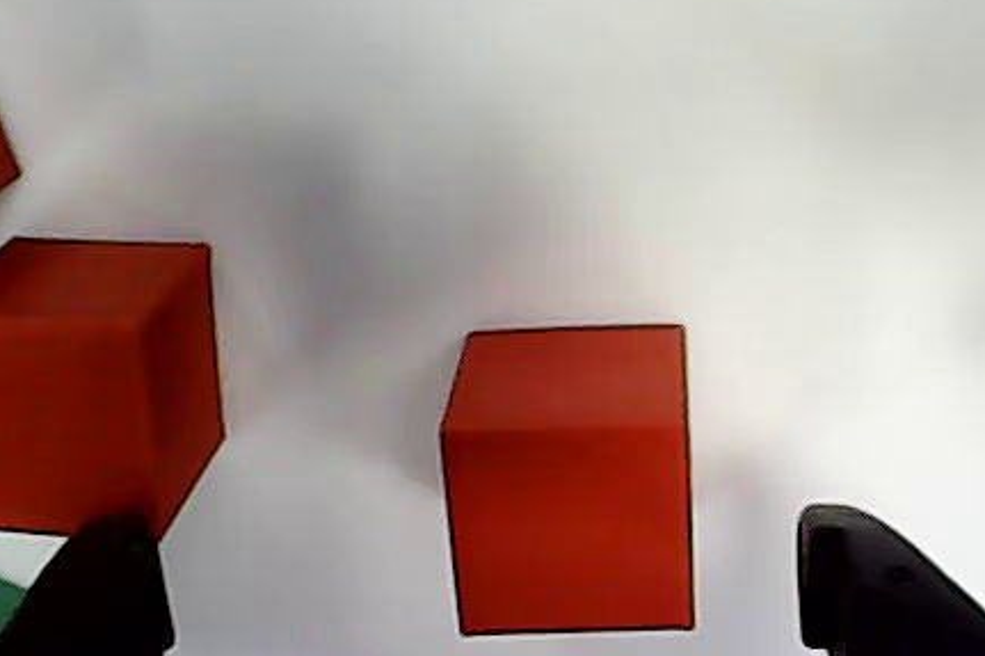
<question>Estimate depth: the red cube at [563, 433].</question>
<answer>10.0 centimetres.</answer>
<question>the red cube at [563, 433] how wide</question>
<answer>2.0 centimetres.</answer>
